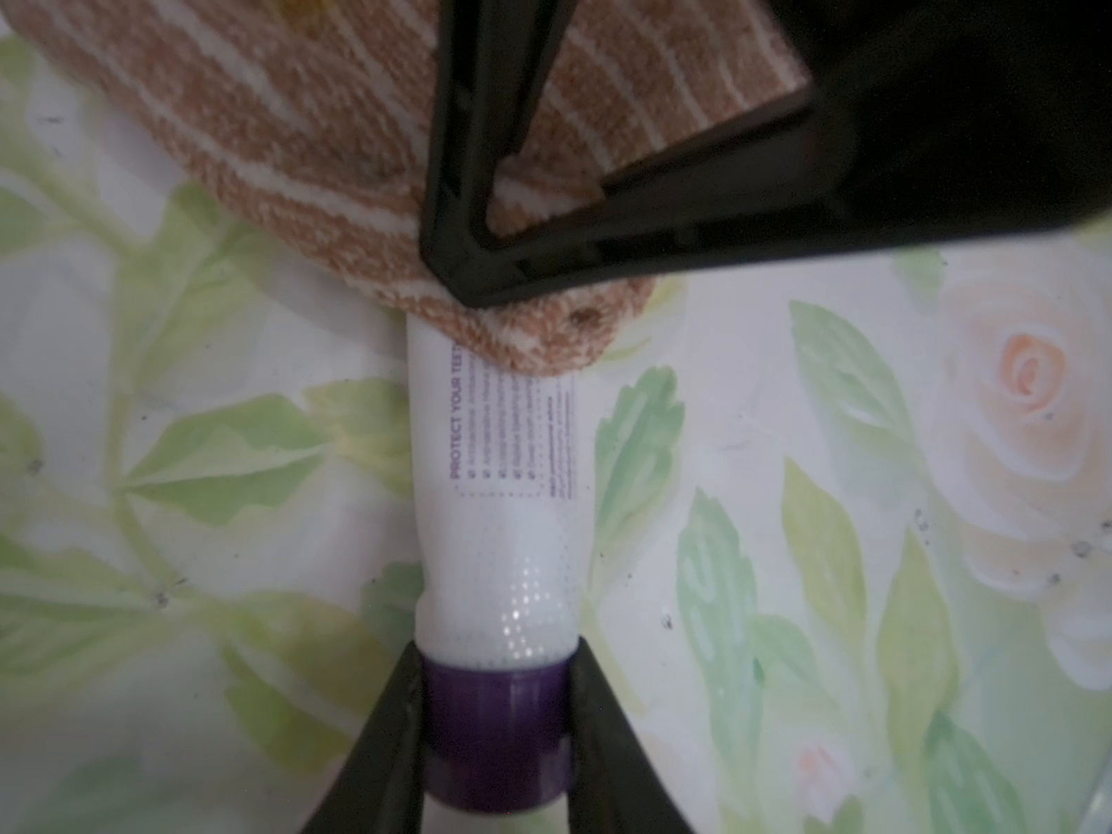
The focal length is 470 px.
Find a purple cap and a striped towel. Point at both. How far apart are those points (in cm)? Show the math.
Purple cap: at (497, 766), depth ≈ 7.5 cm
Striped towel: at (280, 94), depth ≈ 8.9 cm
Difference across the image ≈ 11.8 cm
Depth difference = 8.9 - 7.5 = 1.4 cm
Total distance = √(difference across the image² + depth difference²) = √(11.8² + 1.4²) = 11.9 cm
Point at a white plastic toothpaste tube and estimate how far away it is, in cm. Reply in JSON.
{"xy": [502, 473], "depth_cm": 9.1}
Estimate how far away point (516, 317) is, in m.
0.09
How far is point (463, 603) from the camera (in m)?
0.08
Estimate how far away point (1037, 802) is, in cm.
12.3
